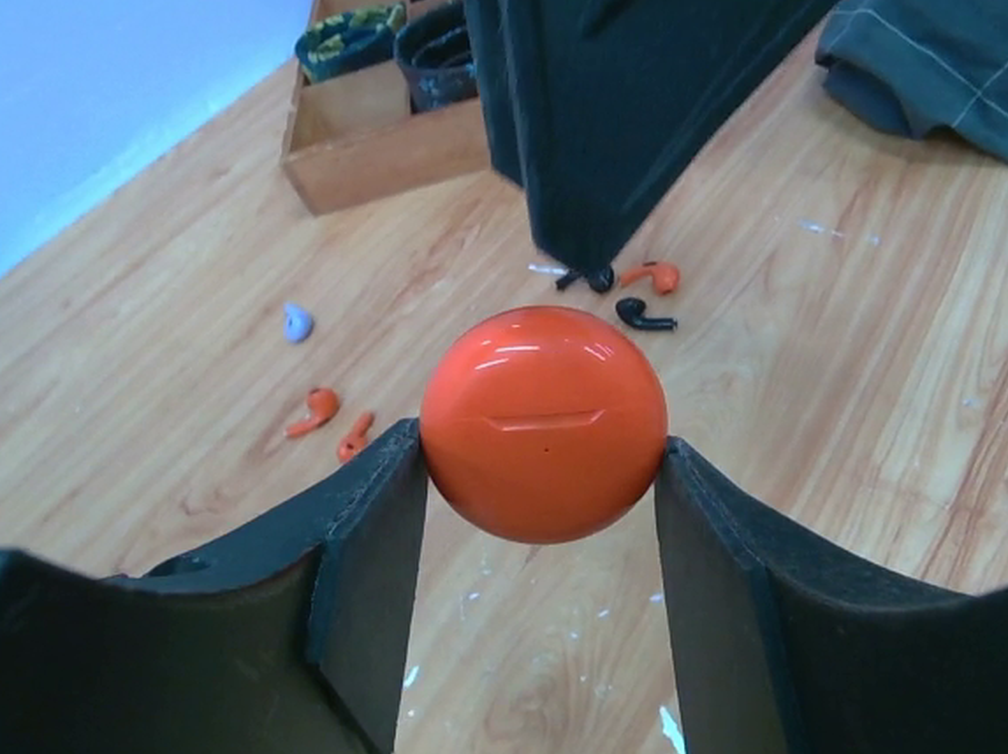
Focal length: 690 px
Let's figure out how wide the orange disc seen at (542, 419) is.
47mm.
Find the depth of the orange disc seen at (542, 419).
127mm.
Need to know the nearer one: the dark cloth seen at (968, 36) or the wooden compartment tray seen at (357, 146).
The dark cloth.
